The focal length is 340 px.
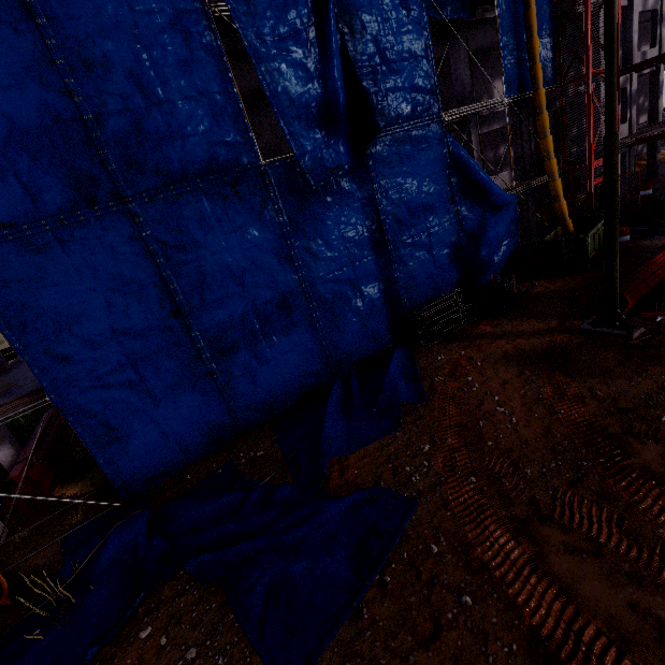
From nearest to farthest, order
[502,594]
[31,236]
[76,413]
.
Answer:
[502,594]
[31,236]
[76,413]

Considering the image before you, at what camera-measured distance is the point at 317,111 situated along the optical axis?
10931mm

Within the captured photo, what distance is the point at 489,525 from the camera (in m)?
6.62

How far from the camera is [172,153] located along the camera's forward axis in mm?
9515

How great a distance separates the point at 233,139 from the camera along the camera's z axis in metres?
10.2

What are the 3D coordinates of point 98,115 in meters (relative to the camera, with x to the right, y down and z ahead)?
(-5.85, -5.42, 8.60)

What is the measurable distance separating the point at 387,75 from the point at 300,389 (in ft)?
38.4

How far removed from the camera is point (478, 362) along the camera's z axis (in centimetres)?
1161

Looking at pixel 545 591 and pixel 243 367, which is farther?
pixel 243 367

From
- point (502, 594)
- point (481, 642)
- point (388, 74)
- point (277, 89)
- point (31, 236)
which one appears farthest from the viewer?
point (388, 74)

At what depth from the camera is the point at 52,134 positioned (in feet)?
27.0

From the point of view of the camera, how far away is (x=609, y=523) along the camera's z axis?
6.07 m

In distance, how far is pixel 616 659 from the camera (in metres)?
4.60

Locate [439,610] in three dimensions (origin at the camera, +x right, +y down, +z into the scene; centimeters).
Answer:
(178, 463, 570)

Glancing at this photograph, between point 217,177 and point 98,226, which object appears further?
point 217,177

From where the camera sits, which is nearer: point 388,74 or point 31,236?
point 31,236

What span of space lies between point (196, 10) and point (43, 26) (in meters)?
3.61

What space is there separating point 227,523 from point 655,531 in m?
8.57

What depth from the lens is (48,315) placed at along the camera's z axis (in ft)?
29.0

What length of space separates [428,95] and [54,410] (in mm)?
21573

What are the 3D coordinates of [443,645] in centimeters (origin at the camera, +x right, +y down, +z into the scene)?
(172, 485, 532)

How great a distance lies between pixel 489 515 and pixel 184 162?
11507 mm

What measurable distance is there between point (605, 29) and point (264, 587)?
1474 cm
